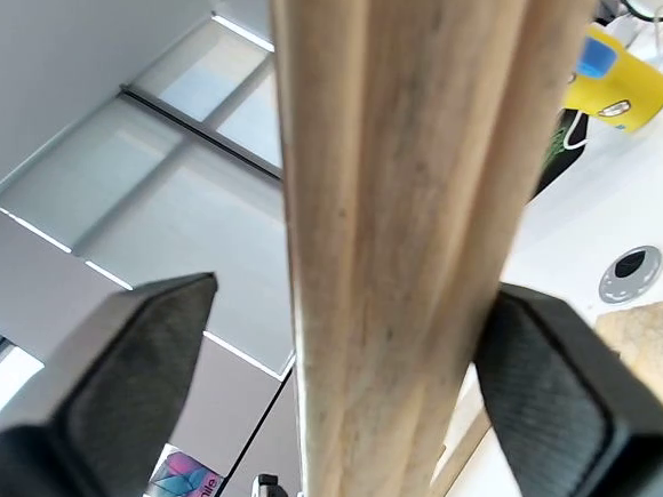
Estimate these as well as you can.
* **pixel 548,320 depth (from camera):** 6.7 cm
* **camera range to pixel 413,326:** 7.6 cm
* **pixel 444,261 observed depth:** 6.9 cm
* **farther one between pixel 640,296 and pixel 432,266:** pixel 640,296
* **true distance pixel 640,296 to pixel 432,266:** 31.1 cm
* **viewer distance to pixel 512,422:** 7.0 cm
